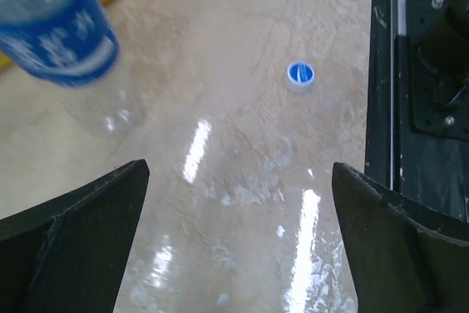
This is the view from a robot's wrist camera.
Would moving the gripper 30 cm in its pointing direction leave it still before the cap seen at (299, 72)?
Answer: no
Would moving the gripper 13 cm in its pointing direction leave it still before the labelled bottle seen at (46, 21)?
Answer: no
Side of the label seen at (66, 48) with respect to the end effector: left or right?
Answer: left
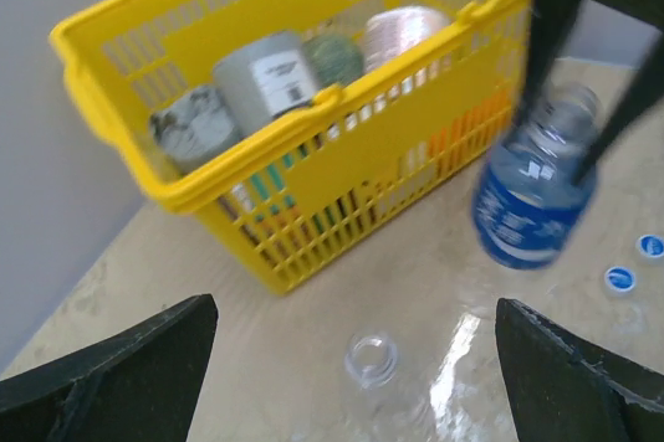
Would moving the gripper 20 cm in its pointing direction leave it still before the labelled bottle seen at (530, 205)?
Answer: no
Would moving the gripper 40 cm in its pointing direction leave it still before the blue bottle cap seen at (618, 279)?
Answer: no
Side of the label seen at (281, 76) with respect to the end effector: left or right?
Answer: left
